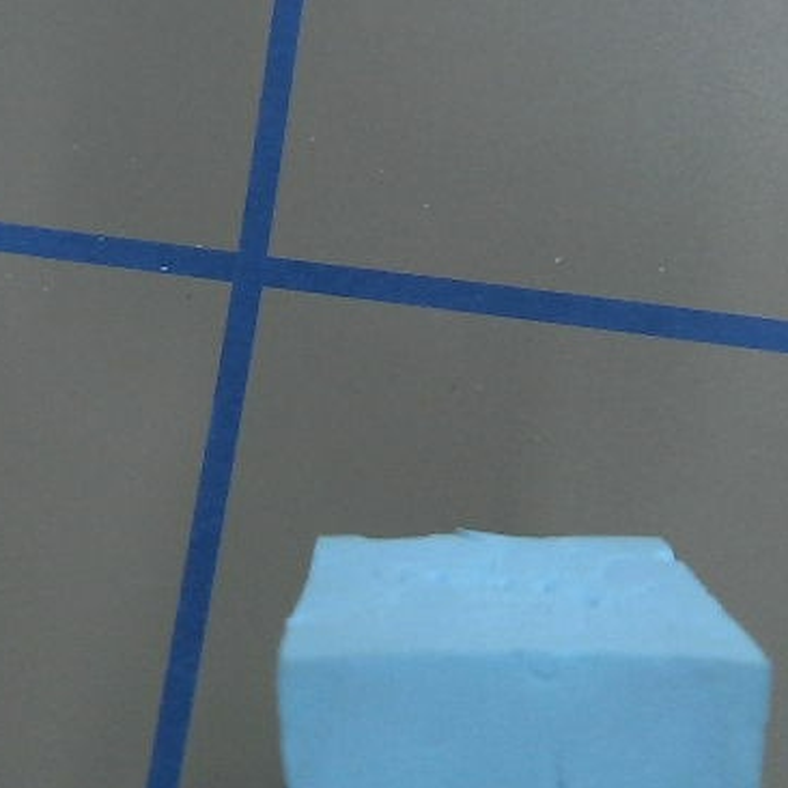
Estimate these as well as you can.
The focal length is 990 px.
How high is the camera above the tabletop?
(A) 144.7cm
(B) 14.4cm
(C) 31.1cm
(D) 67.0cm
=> (C)
